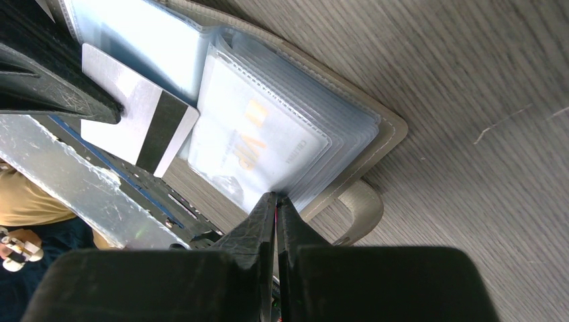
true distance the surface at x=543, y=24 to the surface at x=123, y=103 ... 0.157 m
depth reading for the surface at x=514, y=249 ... 0.123 m
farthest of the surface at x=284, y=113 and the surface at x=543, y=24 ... the surface at x=284, y=113
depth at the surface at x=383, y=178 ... 0.132 m
